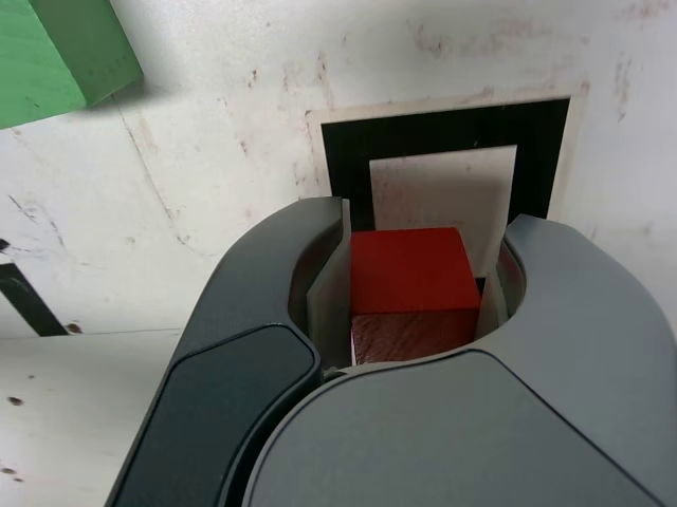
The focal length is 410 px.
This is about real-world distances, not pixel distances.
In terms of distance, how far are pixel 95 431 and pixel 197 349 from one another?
0.315 metres

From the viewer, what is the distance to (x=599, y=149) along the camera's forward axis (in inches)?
6.68

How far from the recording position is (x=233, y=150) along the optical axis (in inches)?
6.89

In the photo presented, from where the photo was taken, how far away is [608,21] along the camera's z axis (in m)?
0.142

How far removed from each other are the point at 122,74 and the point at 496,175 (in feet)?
0.497

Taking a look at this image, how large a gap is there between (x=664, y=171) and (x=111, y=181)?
0.793 feet

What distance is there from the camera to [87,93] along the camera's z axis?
0.125m

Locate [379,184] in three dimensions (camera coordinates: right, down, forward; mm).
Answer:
(19, -31, 183)

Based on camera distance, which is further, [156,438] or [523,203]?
[523,203]

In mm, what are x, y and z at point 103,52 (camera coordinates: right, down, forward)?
(-76, -67, 135)

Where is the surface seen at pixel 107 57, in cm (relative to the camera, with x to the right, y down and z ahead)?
(-7.6, -6.6, 13.7)

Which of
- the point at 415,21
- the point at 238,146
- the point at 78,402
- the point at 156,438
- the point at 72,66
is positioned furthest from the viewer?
the point at 78,402

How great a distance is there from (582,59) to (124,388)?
1.033ft

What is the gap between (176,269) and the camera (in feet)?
0.709

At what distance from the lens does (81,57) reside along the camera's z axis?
12.5cm

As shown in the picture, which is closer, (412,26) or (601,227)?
(412,26)

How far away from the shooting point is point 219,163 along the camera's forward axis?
7.04 inches

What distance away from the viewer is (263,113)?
6.50 inches

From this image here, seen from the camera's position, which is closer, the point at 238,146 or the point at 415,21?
the point at 415,21

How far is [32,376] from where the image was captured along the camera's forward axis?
0.904 ft

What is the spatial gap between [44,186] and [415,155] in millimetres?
168

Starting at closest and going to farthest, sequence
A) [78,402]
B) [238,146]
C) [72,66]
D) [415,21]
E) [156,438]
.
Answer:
1. [156,438]
2. [72,66]
3. [415,21]
4. [238,146]
5. [78,402]

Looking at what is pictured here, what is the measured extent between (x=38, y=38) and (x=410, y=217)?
148mm
